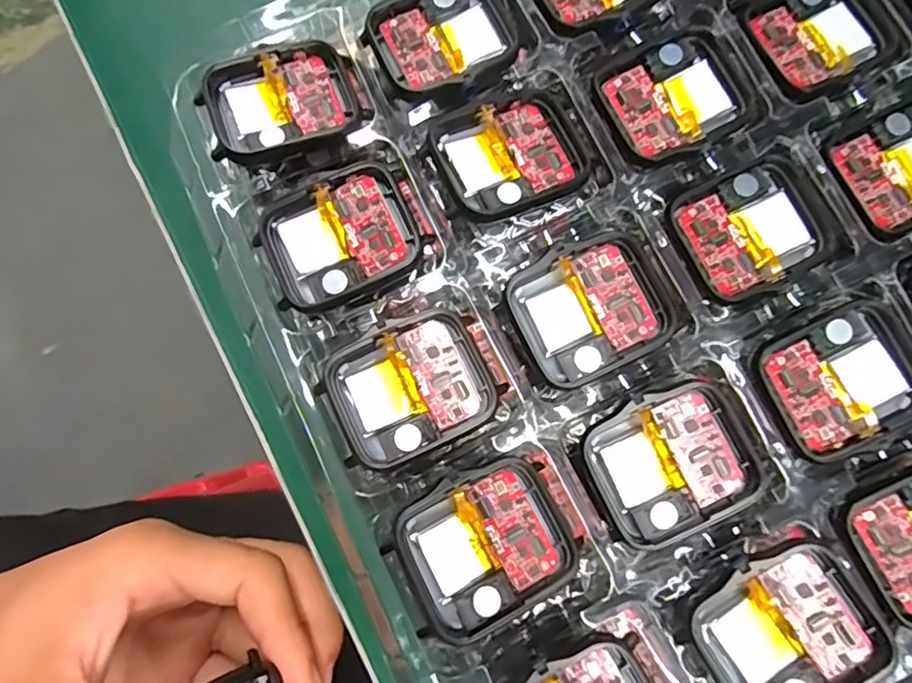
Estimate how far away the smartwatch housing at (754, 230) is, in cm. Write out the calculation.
Opposite edges: (686, 263), (818, 192)
True span ~ 4.5 cm
Span in pixels = sqrt((818 - 686)**2 + (263 - 192)**2) = 150 px
Focal length ~ 580 px
Depth = focal length * true span / span in pixels = 580 * 4.5 / 150 = 17.4 cm
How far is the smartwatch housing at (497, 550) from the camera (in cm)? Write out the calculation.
Opposite edges: (411, 584), (562, 515)
True span ~ 4.4 cm
Span in pixels = sqrt((562 - 411)**2 + (584 - 515)**2) = 166 px
Depth = focal length * true span / span in pixels = 580 * 4.4 / 166 = 15.4 cm
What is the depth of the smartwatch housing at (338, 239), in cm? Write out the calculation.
Opposite edges: (271, 268), (411, 209)
True span ~ 4.5 cm
Span in pixels = sqrt((411 - 271)**2 + (268 - 209)**2) = 152 px
Depth = focal length * true span / span in pixels = 580 * 4.5 / 152 = 17.2 cm
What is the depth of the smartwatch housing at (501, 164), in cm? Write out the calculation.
Opposite edges: (439, 177), (584, 131)
True span ~ 4.5 cm
Span in pixels = sqrt((584 - 439)**2 + (177 - 131)**2) = 152 px
Depth = focal length * true span / span in pixels = 580 * 4.5 / 152 = 17.2 cm
